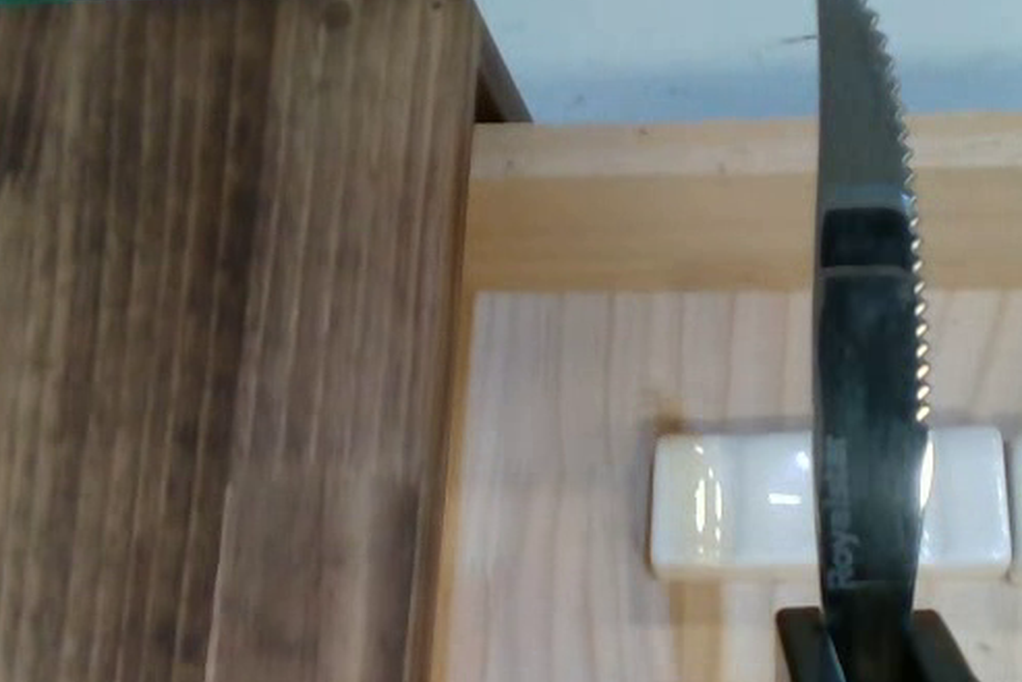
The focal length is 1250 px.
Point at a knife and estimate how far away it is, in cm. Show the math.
Pixel: (869, 382)
Edge pixels: (815, 361), (923, 361)
Span in the image = 923 - 815 = 108 px
Physical span ~ 1.4 cm
Depth = focal length * physical span / span in the image = 1250 * 1.4 / 108 = 16.2 cm
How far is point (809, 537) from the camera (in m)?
0.370
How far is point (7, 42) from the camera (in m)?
0.343
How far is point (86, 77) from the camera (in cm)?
33.7
